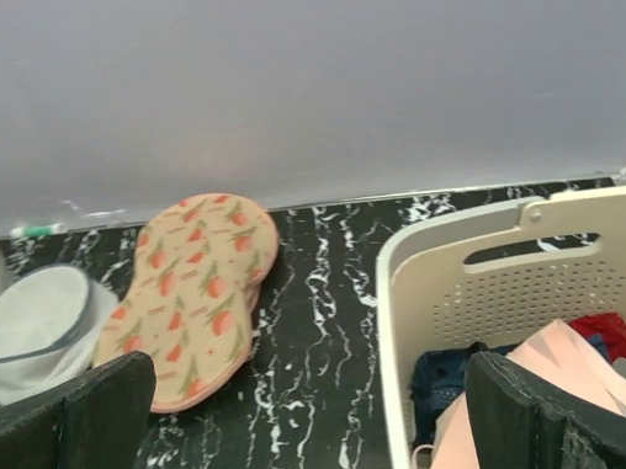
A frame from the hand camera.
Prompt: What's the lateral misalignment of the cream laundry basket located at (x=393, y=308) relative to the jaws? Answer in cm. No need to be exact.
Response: About 5 centimeters to the right.

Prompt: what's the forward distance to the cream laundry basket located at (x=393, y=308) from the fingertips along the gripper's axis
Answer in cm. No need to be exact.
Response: I'd say 16 centimeters.

